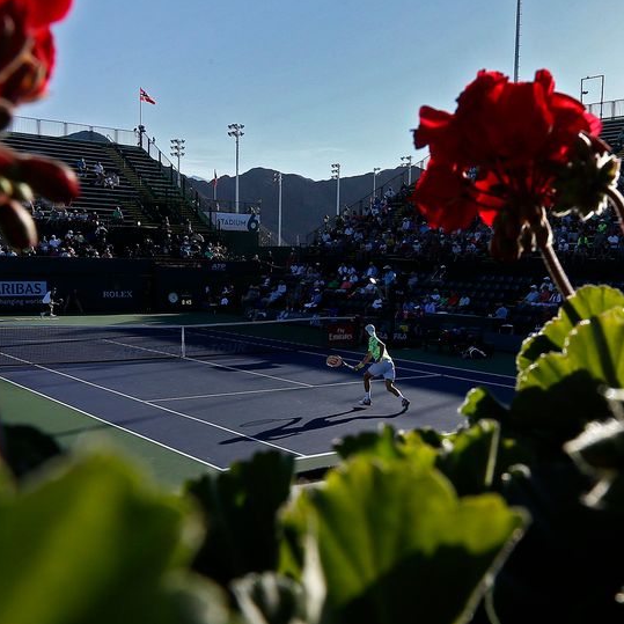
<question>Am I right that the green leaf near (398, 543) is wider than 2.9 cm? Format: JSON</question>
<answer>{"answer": true}</answer>
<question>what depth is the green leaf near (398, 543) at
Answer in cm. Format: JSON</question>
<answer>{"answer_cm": 33.2}</answer>
